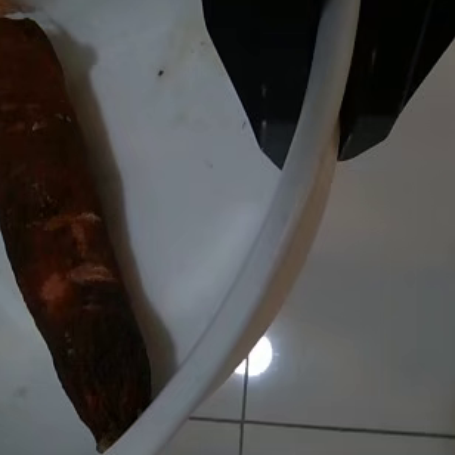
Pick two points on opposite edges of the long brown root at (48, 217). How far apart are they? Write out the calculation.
Actual size ~ 2.3 cm
Edges: (2, 232), (99, 201)
Apparent size = sqrt((99 - 2)**2 + (232 - 201)**2) = 102 px
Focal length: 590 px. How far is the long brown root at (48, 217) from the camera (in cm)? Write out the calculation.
Depth = focal length * actual size / apparent size = 590 * 2.3 / 102 = 13.3 cm
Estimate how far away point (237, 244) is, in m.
0.12
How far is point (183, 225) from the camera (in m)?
0.13
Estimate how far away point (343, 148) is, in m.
0.08
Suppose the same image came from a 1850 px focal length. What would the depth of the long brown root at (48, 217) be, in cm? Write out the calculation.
Depth = focal length * actual size / apparent size = 1850 * 2.3 / 102 = 41.7 cm
